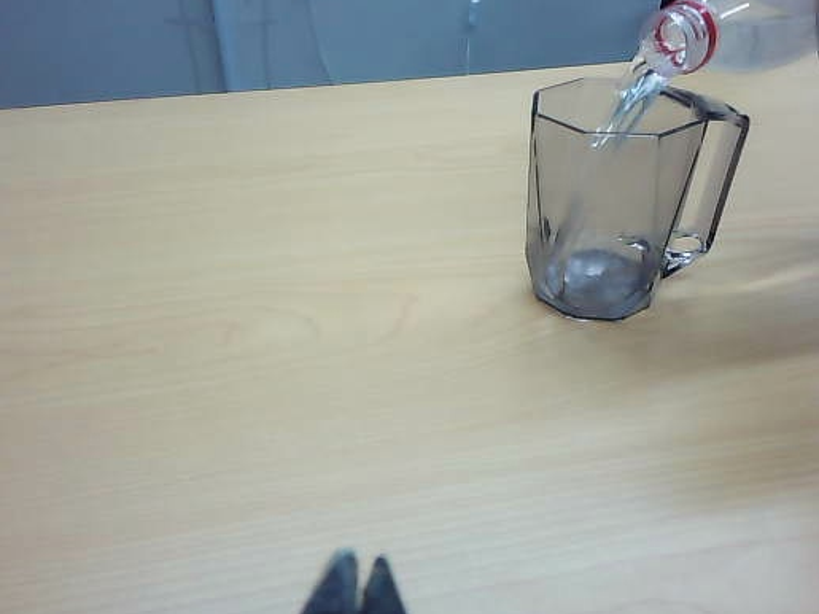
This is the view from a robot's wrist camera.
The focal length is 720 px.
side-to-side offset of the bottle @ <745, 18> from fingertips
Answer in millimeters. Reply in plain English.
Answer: The off-center distance of the bottle @ <745, 18> from the gripper centerline is 140 mm right.
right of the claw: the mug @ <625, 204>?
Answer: yes
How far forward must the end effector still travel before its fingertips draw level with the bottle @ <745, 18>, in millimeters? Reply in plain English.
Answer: Counting only the direction the gripper points, the bottle @ <745, 18> is ahead of the jaw tips by 265 mm.
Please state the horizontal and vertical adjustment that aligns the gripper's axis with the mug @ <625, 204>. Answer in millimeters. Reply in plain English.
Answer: To line the gripper up with the mug @ <625, 204> in its own frame, it should move 94 mm right and 42 mm down.
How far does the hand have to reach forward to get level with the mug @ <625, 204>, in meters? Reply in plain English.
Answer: For the fingertips to be even with the mug @ <625, 204>, the arm must advance 0.239 m.
